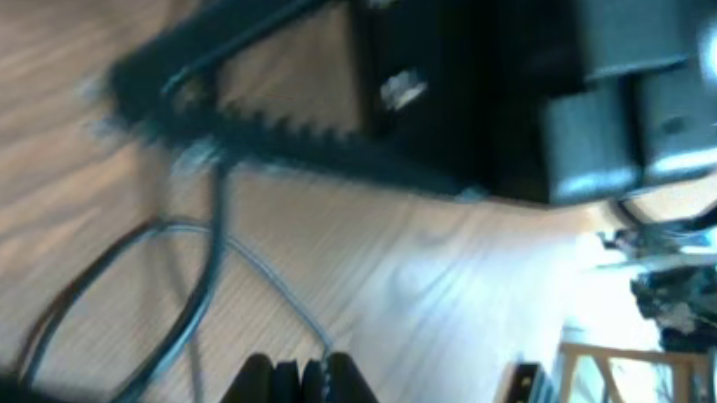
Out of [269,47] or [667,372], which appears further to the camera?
[667,372]

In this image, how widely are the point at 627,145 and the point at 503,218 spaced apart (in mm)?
576

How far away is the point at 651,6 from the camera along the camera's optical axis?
0.335 feet

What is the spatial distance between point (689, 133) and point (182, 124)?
9.7cm

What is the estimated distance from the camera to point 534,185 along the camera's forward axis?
0.105 metres

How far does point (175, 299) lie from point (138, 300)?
0.023 meters

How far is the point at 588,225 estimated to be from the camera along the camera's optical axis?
0.913m

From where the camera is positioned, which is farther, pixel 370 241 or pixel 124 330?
pixel 370 241

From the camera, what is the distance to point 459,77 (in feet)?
0.392

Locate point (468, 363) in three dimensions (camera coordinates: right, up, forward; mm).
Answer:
(99, -149, 539)

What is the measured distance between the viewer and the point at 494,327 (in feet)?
1.953

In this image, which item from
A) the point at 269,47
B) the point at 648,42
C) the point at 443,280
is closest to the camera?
the point at 648,42

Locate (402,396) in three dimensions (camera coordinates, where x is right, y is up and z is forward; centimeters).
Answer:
(3.2, -15.1, 45.0)

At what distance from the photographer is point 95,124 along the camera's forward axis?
0.288 meters

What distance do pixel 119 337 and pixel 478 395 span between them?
0.367 m

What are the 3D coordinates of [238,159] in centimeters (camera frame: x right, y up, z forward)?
(-2.7, 0.9, 12.2)

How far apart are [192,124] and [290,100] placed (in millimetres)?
303

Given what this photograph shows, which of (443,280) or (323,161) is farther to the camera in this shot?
(443,280)

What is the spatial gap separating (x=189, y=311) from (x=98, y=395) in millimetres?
66

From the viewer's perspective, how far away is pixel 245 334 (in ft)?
1.115

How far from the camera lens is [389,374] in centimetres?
44.4

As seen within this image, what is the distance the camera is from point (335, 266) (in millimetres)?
419

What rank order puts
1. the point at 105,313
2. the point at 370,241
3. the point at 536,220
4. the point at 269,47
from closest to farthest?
the point at 105,313
the point at 269,47
the point at 370,241
the point at 536,220
